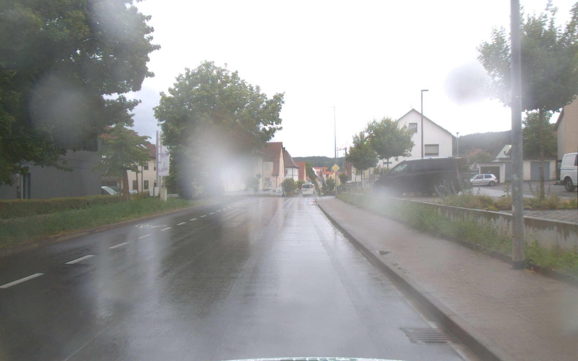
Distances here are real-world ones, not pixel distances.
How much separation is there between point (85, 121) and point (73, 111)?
1.37 feet

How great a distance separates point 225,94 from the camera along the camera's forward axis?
40895 millimetres

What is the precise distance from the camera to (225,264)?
29.4 ft

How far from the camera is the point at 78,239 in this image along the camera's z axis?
40.3 feet

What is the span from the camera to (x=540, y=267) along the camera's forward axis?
284 inches

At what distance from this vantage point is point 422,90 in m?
28.5

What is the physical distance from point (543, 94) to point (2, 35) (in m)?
11.7

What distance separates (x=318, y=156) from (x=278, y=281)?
38198 millimetres

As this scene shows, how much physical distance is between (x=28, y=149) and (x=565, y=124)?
43.1 metres

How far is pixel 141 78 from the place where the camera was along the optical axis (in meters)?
13.1

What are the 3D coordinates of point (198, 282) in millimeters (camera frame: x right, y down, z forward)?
(-1442, 1520, 7386)

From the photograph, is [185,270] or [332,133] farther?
[332,133]

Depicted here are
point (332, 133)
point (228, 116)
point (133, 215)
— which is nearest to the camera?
point (133, 215)

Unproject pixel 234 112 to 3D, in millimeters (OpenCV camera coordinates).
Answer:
(-5242, -5417, 42771)

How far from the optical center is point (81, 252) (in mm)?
10036

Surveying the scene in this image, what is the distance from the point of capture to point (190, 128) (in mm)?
38095

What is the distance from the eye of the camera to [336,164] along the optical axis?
4533 centimetres

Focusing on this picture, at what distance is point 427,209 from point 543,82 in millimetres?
4515

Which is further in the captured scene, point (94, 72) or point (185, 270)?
point (94, 72)

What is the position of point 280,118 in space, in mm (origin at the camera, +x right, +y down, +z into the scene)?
(-1166, -5055, 43851)

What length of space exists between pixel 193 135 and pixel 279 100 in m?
8.56

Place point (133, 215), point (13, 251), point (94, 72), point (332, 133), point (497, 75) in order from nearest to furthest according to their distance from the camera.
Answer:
point (13, 251) → point (94, 72) → point (497, 75) → point (133, 215) → point (332, 133)

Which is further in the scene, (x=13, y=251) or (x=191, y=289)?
(x=13, y=251)
